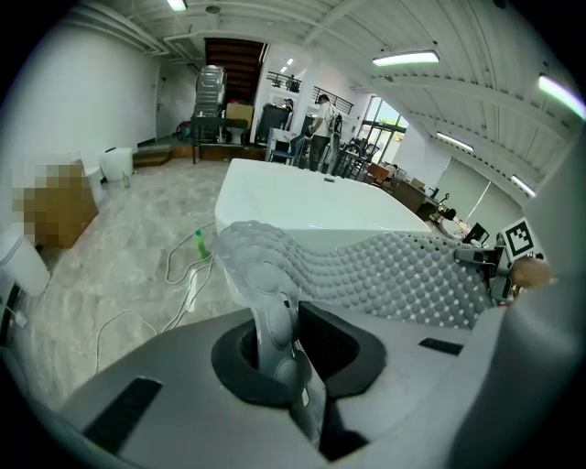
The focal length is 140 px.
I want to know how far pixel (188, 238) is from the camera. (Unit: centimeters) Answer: Roughly 91.0 centimeters.
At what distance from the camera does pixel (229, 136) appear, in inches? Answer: Roughly 92.9 inches.
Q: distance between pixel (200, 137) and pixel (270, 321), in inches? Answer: Roughly 133.8 inches.
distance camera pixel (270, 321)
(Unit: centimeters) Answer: Roughly 8.0 centimeters.
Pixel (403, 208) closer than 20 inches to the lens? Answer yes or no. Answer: No.
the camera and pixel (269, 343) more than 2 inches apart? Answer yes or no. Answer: Yes.
